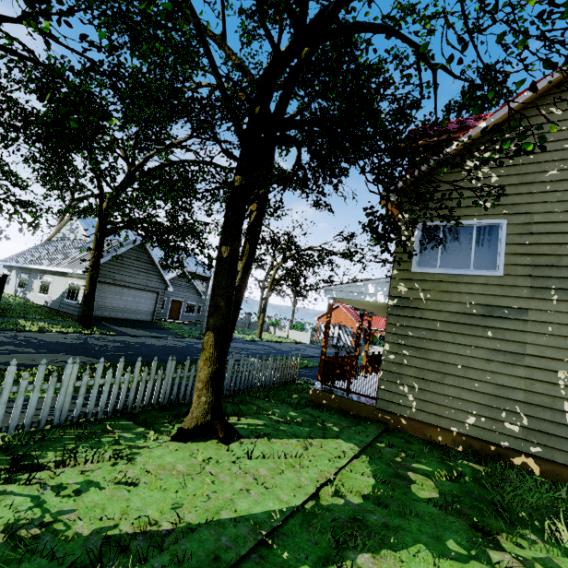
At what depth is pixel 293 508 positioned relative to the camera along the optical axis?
11.9 ft

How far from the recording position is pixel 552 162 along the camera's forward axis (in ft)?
22.4

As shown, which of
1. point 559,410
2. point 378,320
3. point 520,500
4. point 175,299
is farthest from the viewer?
point 378,320

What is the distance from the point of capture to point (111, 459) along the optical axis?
4089mm

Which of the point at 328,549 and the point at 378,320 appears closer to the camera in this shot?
the point at 328,549

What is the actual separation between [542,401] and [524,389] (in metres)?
0.35

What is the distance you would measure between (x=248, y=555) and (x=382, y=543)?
5.07 feet

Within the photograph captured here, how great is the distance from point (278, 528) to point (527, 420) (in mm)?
5981

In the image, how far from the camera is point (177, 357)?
44.1 ft

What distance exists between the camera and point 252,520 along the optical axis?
3312 millimetres

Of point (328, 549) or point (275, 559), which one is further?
point (328, 549)

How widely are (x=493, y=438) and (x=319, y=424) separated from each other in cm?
377

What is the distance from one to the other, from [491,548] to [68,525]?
469 cm

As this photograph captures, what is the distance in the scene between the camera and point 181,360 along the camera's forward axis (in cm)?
1303

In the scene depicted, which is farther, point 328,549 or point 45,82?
point 45,82

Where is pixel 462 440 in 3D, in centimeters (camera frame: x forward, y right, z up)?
(681, 407, -356)

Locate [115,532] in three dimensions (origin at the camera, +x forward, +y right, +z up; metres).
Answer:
(2.85, -1.61, -2.37)

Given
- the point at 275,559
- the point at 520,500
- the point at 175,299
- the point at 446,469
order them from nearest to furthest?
the point at 275,559, the point at 520,500, the point at 446,469, the point at 175,299

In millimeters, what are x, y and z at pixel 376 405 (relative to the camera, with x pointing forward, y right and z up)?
(7882, 2451, -3211)

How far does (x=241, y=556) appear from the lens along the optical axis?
2801 millimetres

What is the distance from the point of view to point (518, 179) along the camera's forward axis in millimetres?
7111

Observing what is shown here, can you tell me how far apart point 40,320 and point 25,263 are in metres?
12.0

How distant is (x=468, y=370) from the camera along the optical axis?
22.9 feet
